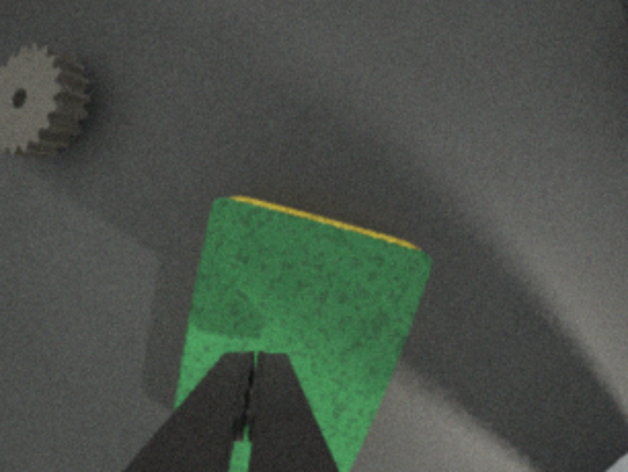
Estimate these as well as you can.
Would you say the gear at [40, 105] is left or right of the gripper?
left
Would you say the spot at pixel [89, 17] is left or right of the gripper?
left
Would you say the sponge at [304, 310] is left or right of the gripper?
right
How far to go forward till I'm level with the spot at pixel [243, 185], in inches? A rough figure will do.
2
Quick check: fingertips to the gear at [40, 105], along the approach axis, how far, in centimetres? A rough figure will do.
3
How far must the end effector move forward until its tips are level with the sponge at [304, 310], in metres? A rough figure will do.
0.01
